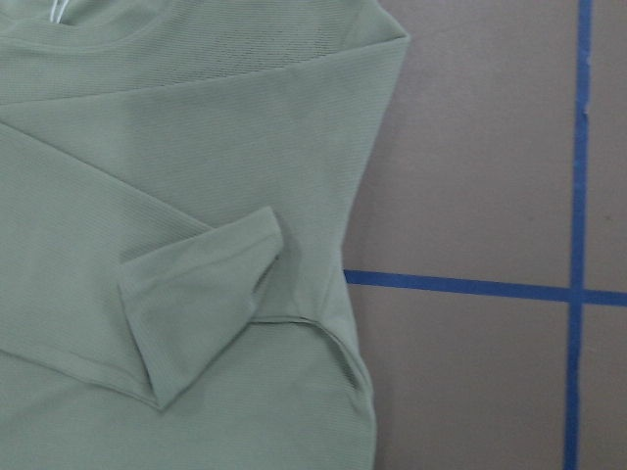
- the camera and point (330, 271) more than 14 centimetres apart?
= Yep
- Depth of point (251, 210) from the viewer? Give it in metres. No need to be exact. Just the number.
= 0.33
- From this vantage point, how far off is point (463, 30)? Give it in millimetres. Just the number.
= 339
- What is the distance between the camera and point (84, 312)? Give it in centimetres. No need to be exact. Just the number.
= 32
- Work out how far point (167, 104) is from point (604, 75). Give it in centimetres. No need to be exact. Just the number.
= 33
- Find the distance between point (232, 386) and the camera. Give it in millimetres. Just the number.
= 319
